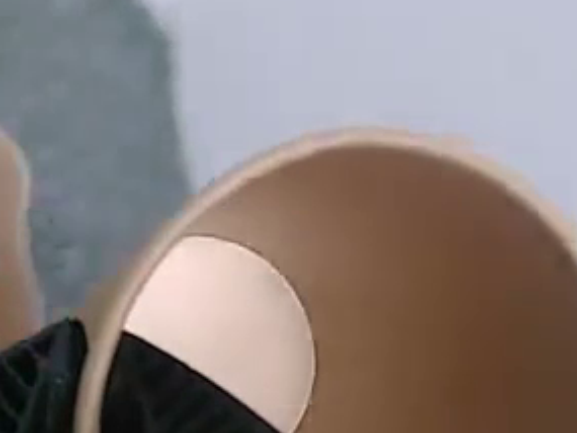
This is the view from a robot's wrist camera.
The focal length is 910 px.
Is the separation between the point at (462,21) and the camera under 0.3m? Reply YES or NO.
NO

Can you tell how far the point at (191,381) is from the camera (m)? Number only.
0.117

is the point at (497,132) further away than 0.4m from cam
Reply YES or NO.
YES

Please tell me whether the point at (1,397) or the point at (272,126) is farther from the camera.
point at (272,126)

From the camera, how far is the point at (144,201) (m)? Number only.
0.596

